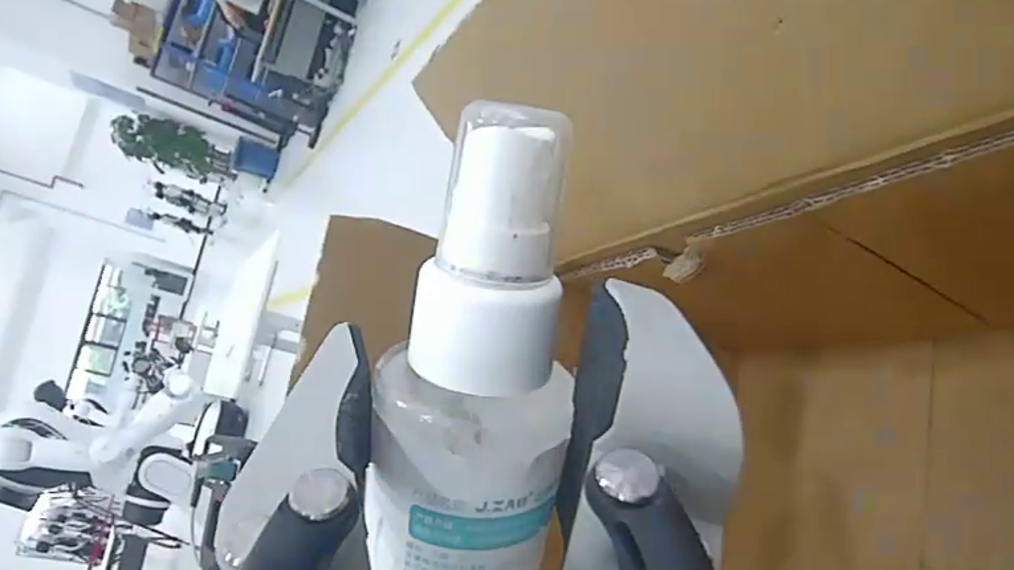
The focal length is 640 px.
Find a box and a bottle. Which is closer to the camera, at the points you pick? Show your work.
Box: pixel (955, 31), depth: about 15.1 cm
Bottle: pixel (471, 400), depth: about 11.3 cm
Compare the depths: 11.3 < 15.1
Answer: bottle
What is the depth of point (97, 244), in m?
7.180
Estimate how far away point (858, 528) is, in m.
0.315
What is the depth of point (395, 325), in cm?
30.8
